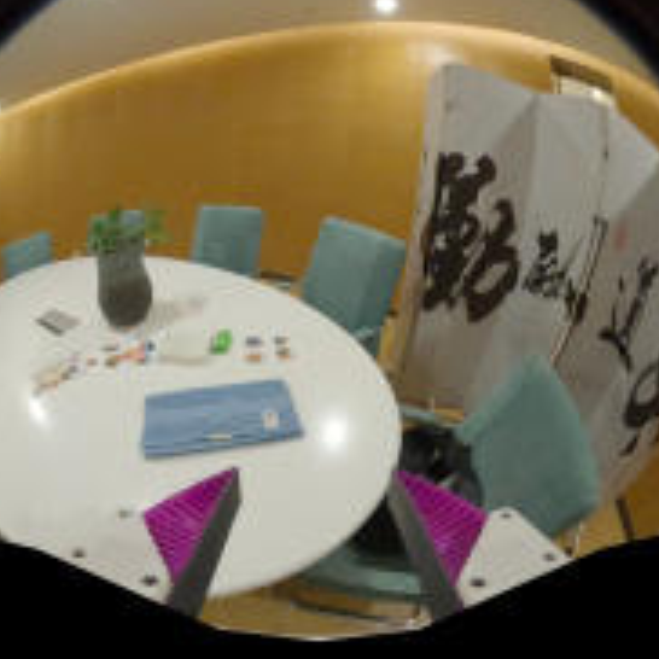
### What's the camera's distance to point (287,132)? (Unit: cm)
247.5 cm

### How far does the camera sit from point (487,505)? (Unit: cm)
57.4 cm

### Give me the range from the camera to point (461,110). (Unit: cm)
96.7 cm

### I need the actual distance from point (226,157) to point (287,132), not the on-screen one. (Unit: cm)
68.1 cm

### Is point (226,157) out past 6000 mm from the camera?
no

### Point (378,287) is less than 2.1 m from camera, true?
yes

